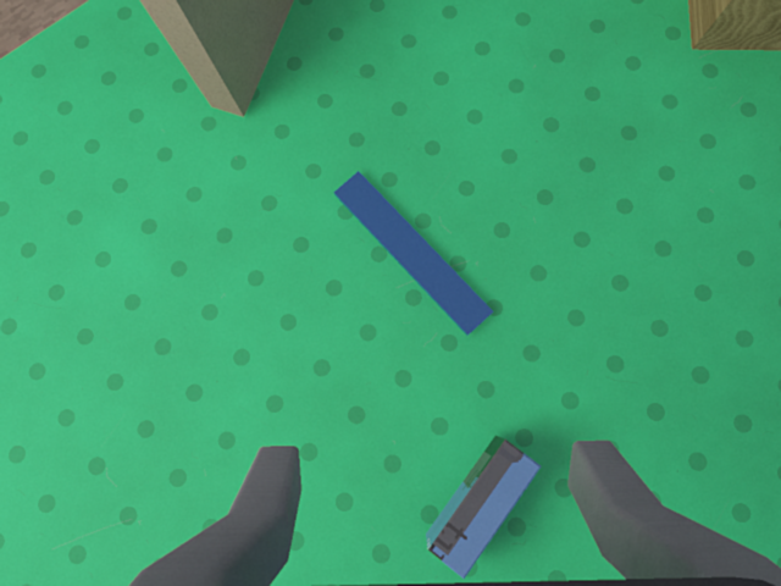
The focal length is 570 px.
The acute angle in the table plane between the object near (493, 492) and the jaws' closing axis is 52 deg.
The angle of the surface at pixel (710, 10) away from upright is 0 deg.
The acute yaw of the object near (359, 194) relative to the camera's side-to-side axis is 48 deg.
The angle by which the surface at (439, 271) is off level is 0 deg.
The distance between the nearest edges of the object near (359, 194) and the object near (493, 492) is 4.5 cm.
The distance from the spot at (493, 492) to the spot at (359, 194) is 14.5 cm.
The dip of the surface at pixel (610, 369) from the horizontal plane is 0 deg.
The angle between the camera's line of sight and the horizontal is 79 deg.
